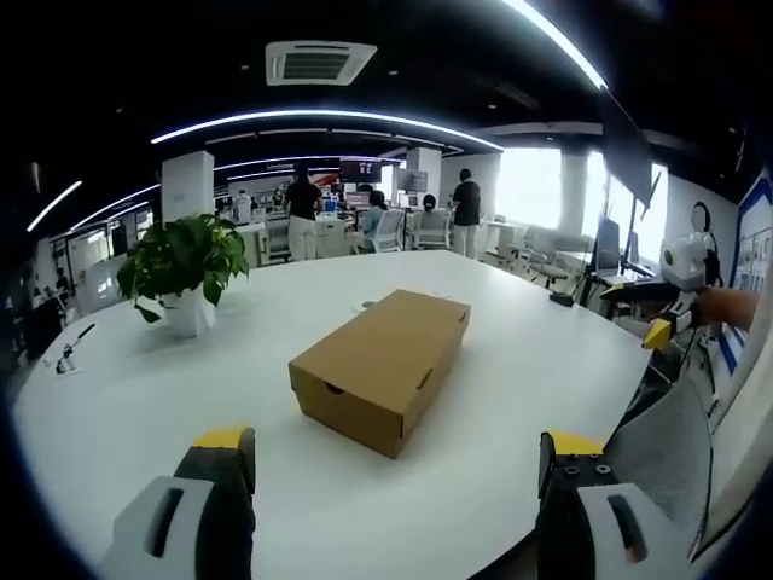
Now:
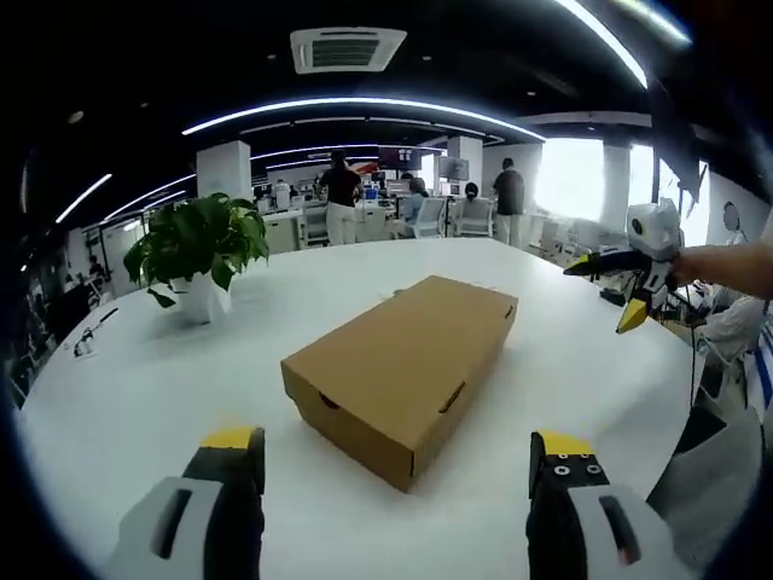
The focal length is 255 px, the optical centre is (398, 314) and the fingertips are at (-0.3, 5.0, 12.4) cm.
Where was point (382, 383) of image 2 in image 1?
[371, 373]
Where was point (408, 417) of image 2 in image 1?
[395, 393]
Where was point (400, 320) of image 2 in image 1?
[377, 328]
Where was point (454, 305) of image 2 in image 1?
[419, 314]
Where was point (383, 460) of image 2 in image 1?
[375, 431]
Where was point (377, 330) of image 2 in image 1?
[360, 336]
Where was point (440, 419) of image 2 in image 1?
[417, 394]
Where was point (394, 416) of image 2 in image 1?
[385, 393]
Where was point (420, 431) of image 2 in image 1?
[407, 401]
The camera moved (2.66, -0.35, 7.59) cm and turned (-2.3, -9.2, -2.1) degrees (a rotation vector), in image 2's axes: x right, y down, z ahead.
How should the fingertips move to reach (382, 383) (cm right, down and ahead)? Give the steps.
Same point in image 1: (371, 373)
Lens distortion: small
With the camera's turn undone = (371, 373) rotated by (2.3, 9.2, 2.1) degrees = (410, 362)
Parallax in x = 410 - 382 = 28 px
Pixels from centre = 410 - 398 = 12 px
Depth = (focal length * move right - pixels from centre * move ahead) / parallax = (255 * 2.66 - 12 * 7.59) / 28 = (678.3 - 91.08) / 28 = 587.22 / 28 = 21.0 cm
Right of the camera = (x - centre x) * depth / focal length = (382 - 398) * 21.0 / 255 = -1.3 cm
Down from the camera = (y - centre y) * depth / focal length = (383 - 314) * 21.0 / 255 = 5.7 cm
From the fingertips = (right, down, depth) - fingertips = (-1.3, 5.7, 21.0) - (-0.3, 5.0, 12.4) = (-1.0, 0.7, 8.6) cm
Would closing now pinch that exact spot? no
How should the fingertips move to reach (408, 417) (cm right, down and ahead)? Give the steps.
Same point in image 1: (395, 393)
Lens distortion: too large to triangulate
Depth by eye ≈ 17.4 cm
Right of the camera ≈ 0.7 cm
Down from the camera ≈ 7.4 cm
From the fingertips = (right, down, depth) - fingertips = (0.7, 7.4, 17.4) - (-0.3, 5.0, 12.4) = (1.0, 2.4, 5.0) cm
Would closing now pinch that exact spot? no
